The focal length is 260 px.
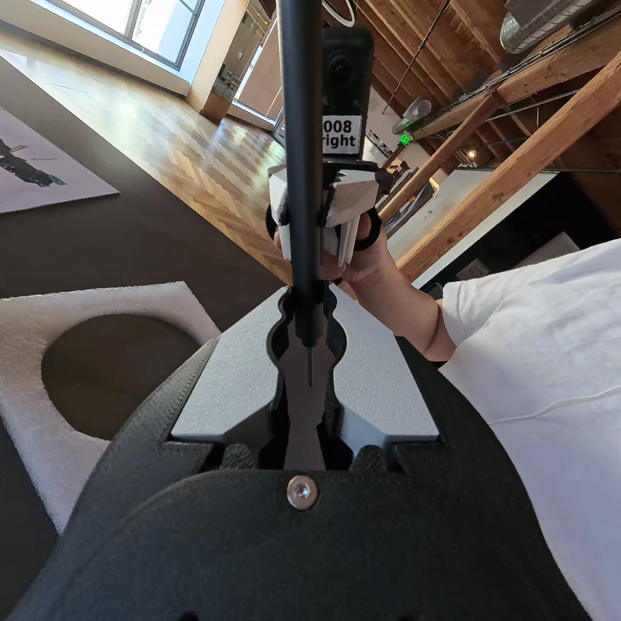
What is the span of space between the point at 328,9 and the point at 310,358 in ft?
14.084

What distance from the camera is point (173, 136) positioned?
11.126 feet

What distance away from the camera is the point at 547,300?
27.3 cm

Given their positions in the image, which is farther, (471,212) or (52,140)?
(471,212)

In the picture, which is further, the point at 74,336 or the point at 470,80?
the point at 470,80

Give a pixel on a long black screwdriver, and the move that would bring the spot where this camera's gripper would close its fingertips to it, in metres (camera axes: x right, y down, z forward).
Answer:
[299,168], offset (-0.004, -0.045, -0.045)

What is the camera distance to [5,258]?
154 mm

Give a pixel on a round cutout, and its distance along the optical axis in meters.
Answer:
(120,375), 0.153 meters

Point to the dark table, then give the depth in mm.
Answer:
(134,248), 225 mm

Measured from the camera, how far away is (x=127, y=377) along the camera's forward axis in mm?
154

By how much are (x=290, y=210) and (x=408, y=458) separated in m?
0.105

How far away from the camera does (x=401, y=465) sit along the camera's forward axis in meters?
0.058

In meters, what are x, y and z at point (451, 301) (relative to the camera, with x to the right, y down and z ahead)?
(0.194, -0.013, 0.359)

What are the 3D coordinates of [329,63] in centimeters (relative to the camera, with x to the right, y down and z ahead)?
(1.4, -18.2, 19.2)

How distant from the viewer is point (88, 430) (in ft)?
0.418

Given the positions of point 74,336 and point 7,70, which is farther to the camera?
point 7,70

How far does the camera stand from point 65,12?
2846 mm

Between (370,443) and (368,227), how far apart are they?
14.8cm

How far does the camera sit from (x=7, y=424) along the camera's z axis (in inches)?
4.24

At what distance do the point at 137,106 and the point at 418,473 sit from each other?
4619 mm
